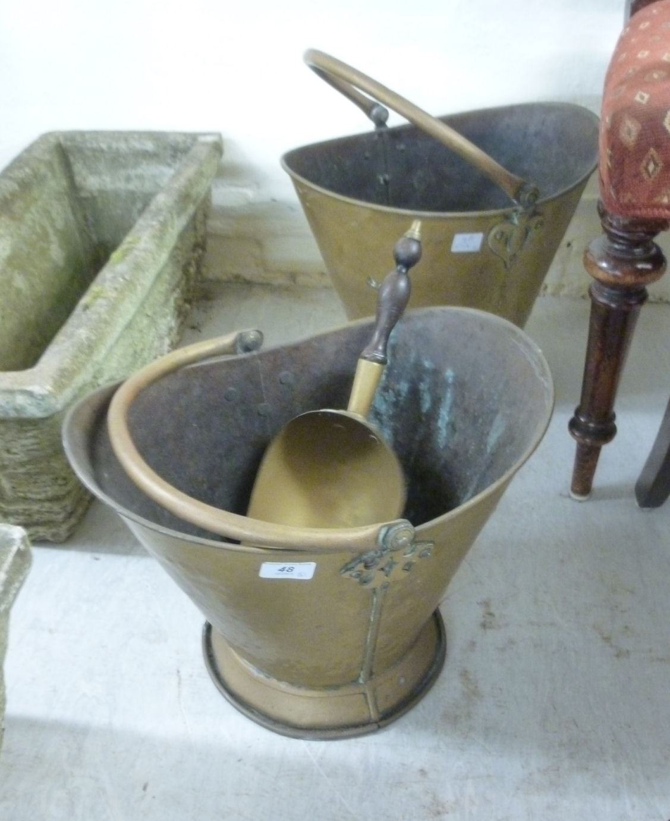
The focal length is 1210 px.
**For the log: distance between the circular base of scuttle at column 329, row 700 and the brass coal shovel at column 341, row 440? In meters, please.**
0.27 m

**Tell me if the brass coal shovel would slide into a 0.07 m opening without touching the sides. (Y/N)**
N

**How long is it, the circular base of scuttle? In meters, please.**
0.22 m

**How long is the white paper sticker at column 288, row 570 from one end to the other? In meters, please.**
0.05 m

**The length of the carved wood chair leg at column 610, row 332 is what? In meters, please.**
0.30 m

